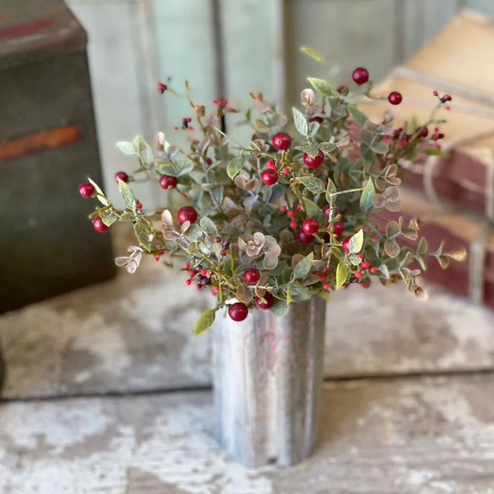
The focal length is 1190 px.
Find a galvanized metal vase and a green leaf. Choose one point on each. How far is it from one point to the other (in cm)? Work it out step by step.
Galvanized metal vase: pixel (270, 383), depth ≈ 90.5 cm
Green leaf: pixel (367, 196), depth ≈ 82.5 cm
Offset across the image ≈ 15.4 cm
Depth offset = 90.5 - 82.5 = 8.0 cm
Distance = √(offset across the image² + depth offset²) = √(15.4² + 8.0²) = 17.4 cm
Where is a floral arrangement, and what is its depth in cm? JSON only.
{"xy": [278, 199], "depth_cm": 91.7}
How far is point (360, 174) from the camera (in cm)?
88.1
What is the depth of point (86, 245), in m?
1.149
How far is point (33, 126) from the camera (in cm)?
106.0
